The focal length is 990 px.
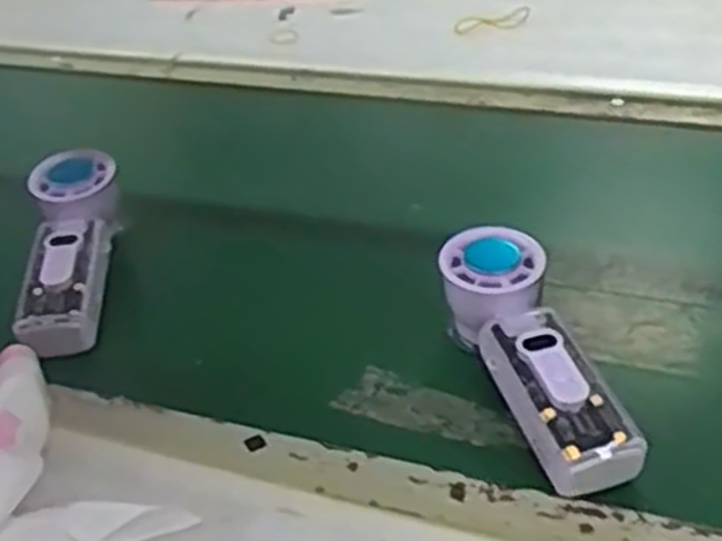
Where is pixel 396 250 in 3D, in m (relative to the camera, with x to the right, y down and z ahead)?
(0.024, -0.013, 0.667)

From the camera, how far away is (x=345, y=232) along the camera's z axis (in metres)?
0.684

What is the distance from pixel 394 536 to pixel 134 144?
60.9cm

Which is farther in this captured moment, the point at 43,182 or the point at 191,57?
the point at 191,57

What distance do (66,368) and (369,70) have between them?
1.480 feet

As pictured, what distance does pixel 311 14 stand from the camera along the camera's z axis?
1059 mm

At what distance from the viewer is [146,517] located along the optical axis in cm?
46.8

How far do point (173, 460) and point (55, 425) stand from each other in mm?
66

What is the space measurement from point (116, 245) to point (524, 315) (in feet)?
0.977

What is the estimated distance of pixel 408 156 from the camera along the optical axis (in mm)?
884

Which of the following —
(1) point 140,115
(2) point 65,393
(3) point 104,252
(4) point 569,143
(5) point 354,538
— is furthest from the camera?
(1) point 140,115

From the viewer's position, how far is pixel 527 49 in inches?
36.95

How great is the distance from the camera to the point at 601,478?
475mm

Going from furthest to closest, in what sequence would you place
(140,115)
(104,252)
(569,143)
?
(140,115)
(569,143)
(104,252)

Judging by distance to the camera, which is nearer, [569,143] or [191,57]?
[569,143]

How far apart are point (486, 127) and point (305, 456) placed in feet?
1.425

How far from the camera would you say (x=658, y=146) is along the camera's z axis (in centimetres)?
81.5

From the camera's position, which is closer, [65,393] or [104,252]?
[65,393]

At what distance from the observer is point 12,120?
919 mm

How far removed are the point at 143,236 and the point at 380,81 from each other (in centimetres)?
31.4

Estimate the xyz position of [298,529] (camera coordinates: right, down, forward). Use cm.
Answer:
(-3.0, 12.4, 47.1)

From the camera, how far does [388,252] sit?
0.668m

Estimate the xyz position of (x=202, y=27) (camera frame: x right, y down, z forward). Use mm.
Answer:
(-168, -258, 1047)
